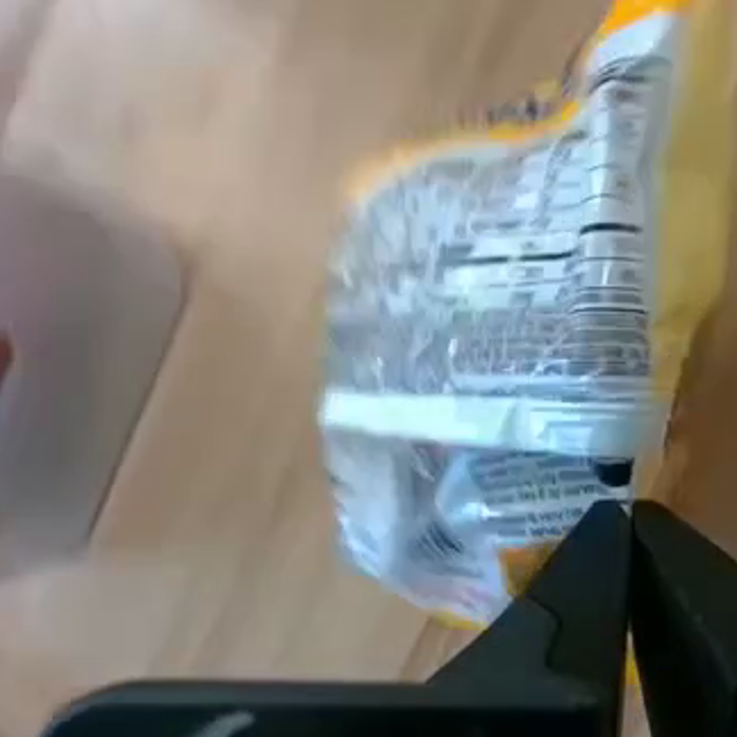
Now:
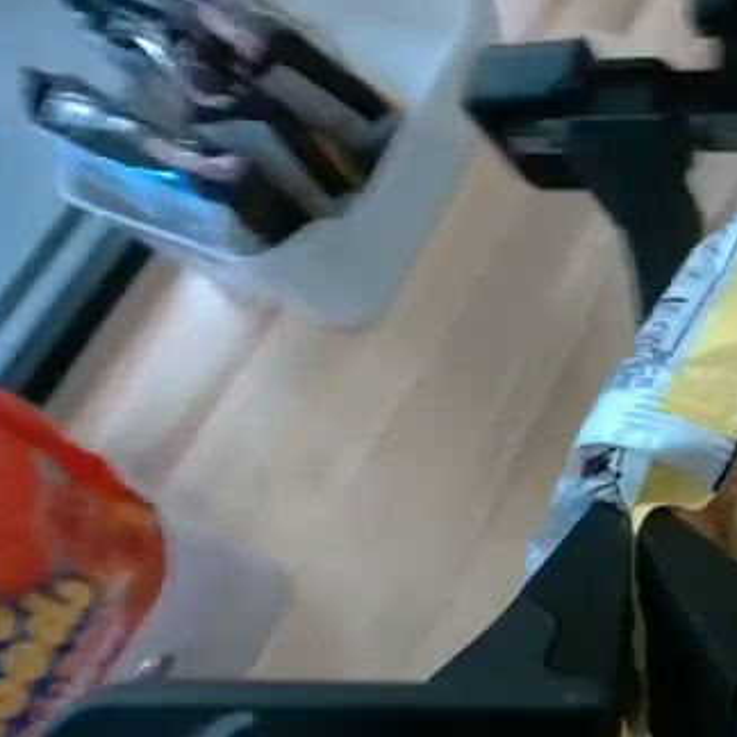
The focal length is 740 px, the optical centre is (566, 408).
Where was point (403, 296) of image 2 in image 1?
out of view
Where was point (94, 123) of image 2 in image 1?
out of view
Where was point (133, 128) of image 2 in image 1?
out of view
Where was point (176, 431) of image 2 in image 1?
[3, 62]
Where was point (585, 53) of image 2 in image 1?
out of view
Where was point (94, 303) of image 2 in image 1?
out of view
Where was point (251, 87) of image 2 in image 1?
out of view
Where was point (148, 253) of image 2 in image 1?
out of view
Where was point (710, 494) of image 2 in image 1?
moved
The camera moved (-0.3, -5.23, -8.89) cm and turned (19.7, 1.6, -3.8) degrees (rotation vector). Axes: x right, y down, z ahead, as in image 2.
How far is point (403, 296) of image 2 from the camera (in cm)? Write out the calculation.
Match in image 1: out of view, so can't triangulate
Depth by eye ≈ 36.2 cm
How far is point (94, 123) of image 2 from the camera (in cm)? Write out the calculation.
Match in image 1: out of view, so can't triangulate
Depth by eye ≈ 28.0 cm
